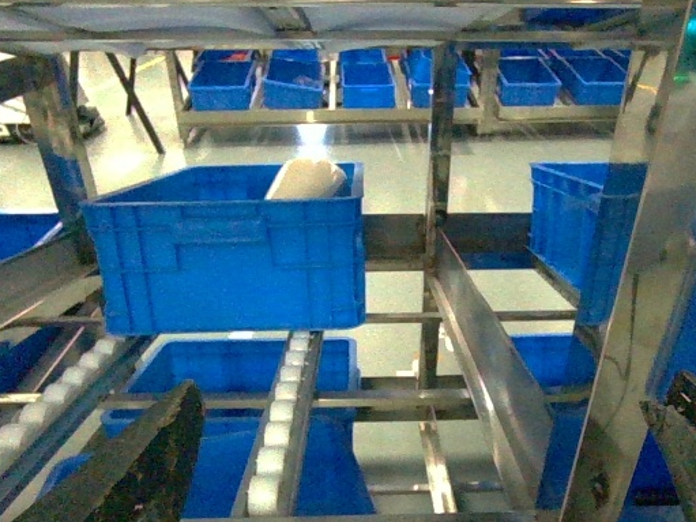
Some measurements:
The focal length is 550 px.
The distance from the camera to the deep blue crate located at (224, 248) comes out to 63.9 centimeters.
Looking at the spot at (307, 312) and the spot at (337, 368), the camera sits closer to the spot at (307, 312).
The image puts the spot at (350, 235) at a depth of 63.4 centimeters.
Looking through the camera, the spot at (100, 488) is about 7.3 centimeters away.
